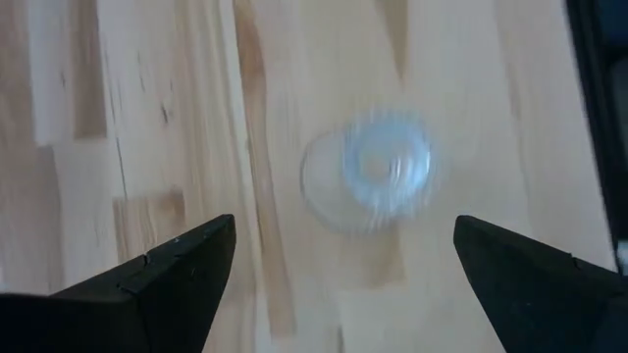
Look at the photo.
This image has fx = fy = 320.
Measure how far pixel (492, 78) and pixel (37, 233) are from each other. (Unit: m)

~0.308 m

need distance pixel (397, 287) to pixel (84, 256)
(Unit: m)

~0.194 m

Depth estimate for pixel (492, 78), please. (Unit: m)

~0.216 m

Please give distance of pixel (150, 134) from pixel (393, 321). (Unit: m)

~0.193 m

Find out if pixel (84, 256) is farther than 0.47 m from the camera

no

